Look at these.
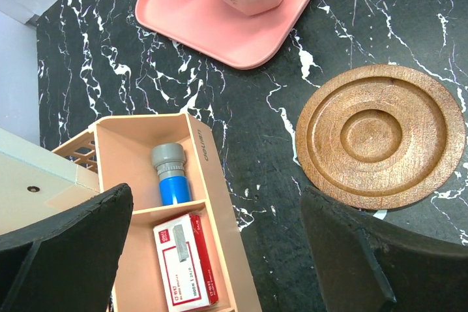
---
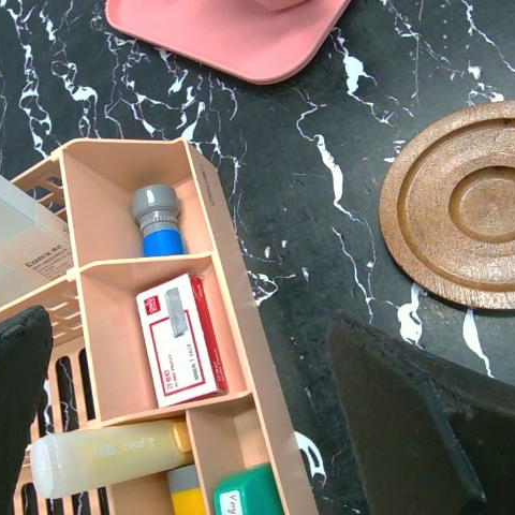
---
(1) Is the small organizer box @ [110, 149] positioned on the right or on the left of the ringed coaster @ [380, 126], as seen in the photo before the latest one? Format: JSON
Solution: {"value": "left"}
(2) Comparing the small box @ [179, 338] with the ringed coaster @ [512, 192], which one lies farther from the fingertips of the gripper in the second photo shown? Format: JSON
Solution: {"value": "ringed coaster"}
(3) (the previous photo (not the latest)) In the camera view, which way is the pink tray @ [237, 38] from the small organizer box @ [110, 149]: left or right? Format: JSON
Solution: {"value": "right"}
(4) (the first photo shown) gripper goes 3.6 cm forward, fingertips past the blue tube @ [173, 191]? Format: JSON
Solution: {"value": false}
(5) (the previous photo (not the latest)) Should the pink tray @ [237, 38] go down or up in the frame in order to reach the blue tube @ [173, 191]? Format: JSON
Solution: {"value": "down"}
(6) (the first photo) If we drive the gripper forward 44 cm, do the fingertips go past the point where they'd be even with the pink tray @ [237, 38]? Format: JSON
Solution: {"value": true}
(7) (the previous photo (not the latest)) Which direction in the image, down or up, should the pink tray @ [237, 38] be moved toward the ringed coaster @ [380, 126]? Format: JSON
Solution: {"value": "down"}
